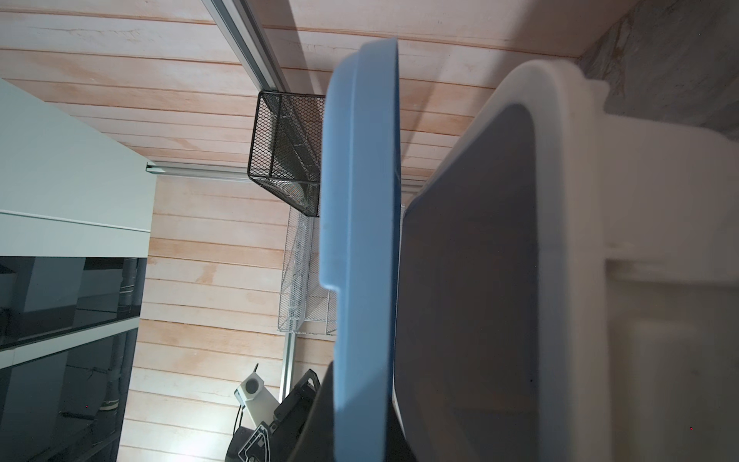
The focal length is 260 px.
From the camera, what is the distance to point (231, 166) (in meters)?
0.804

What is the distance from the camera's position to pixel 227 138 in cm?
62.5

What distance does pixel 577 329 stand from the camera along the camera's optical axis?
0.206 feet

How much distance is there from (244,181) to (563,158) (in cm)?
85.7

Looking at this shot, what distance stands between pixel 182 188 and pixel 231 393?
615 mm

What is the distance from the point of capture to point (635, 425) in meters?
0.061

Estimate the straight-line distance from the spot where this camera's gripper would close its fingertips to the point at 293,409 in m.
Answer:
0.431

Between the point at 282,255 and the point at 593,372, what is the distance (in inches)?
31.16

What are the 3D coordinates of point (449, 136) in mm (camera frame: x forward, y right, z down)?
(504, 191, -165)

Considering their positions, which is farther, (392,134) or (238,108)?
(238,108)

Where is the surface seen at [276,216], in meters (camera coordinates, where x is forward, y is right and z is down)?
(0.813, -0.236, -0.030)

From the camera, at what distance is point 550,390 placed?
0.068 metres

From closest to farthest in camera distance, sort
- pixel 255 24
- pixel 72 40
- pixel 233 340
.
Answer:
pixel 255 24 → pixel 72 40 → pixel 233 340

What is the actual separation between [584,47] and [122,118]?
32.43 inches

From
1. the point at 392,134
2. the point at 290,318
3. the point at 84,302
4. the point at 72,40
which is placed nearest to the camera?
the point at 392,134

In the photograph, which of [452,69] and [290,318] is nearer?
[452,69]

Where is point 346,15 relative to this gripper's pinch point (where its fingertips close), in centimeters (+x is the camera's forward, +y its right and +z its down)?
(18.8, -0.4, -26.7)

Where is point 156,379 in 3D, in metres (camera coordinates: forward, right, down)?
(0.786, -0.596, 0.438)

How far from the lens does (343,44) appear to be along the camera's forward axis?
1.055 ft

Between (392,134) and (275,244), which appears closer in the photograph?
(392,134)

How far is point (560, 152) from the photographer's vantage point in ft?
0.231

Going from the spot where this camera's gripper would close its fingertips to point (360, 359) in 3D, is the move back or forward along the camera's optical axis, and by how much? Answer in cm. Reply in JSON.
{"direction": "back", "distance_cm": 3.8}

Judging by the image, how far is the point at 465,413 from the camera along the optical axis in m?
0.287

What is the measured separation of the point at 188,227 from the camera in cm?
82.4

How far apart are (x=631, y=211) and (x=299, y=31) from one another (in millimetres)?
349

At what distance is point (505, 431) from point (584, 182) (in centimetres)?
29.4

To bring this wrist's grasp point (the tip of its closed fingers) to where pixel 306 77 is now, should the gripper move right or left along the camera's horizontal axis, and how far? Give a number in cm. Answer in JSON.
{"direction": "left", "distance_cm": 6.8}
